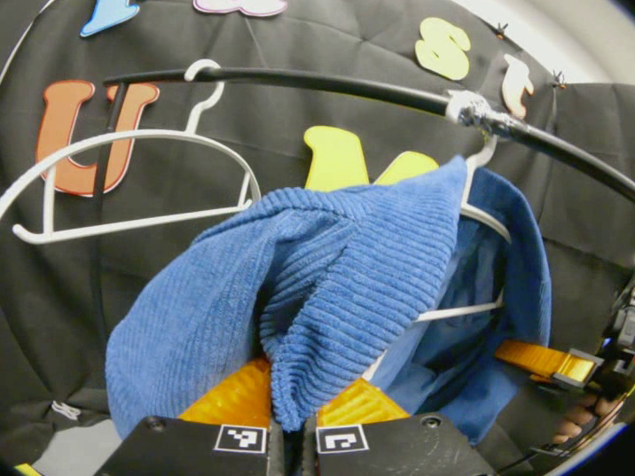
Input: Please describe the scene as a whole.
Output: A blue ribbed garment hangs partly on a white hanger from a black rail, while a gripper with orange fingers holds part of it. An empty white hanger hangs to the left. Behind them is a dark fabric backdrop decorated with colorful letter-shaped cutouts.
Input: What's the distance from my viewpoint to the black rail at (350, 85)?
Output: 179 millimetres
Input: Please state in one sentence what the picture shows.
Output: The picture shows a gripper holding a blue garment that is hanging from a clothes rail in front of a dark backdrop.
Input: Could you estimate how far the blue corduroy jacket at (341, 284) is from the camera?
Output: 103 millimetres
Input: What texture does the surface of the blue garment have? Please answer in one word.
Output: Ribbed
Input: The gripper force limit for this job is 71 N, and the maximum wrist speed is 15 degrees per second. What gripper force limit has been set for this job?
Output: 71 N
